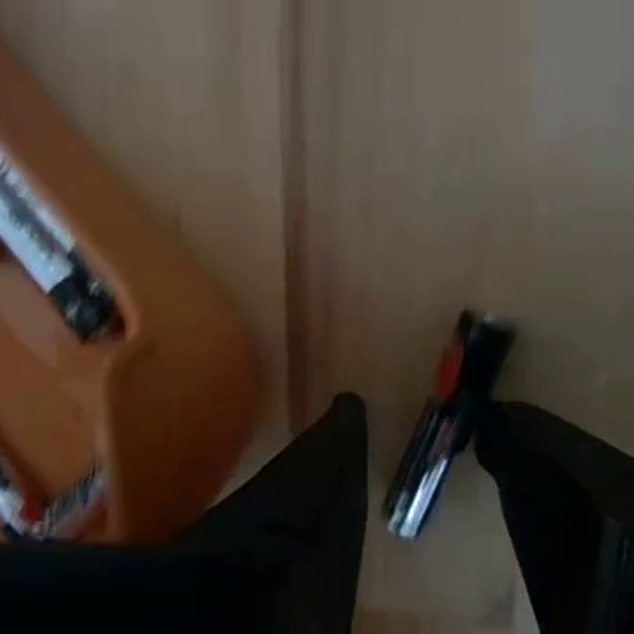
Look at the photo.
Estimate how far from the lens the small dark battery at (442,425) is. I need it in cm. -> 10.8cm
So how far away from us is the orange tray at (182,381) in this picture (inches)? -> 3.9in
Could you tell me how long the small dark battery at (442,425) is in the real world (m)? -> 0.047m
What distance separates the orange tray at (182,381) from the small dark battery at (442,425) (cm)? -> 4.8cm
